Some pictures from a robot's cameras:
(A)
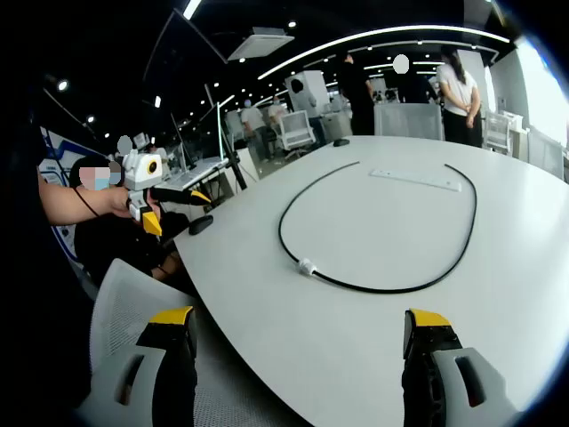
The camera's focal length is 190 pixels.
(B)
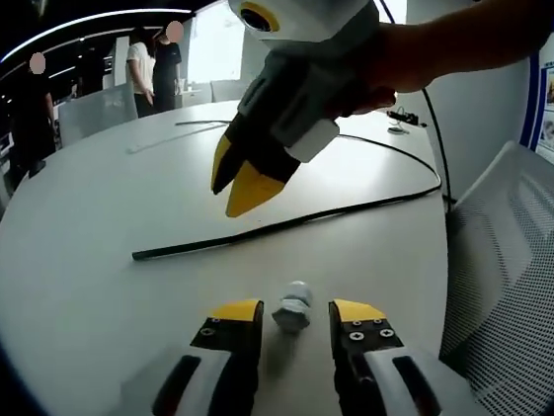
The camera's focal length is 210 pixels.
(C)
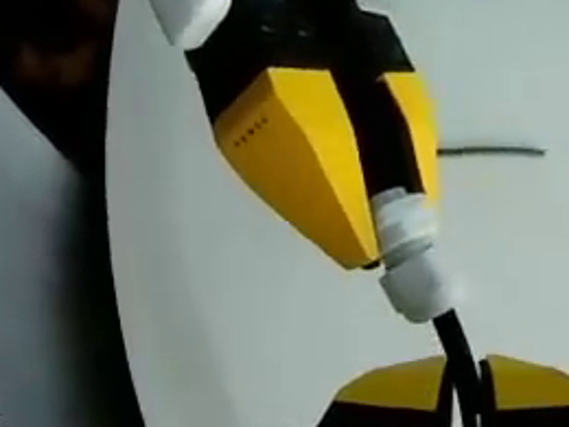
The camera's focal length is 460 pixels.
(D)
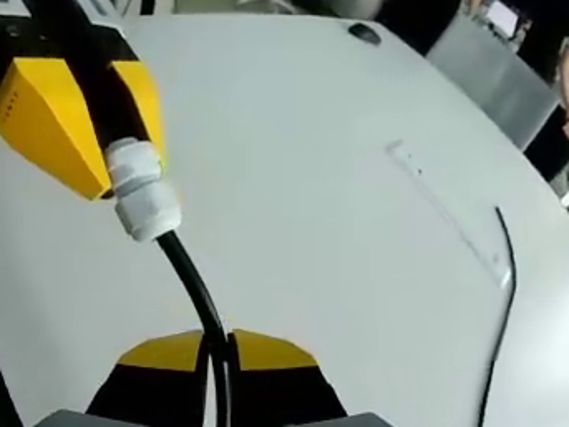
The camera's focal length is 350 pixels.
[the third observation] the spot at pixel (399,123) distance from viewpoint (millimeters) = 117
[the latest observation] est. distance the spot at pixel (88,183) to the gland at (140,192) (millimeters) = 15
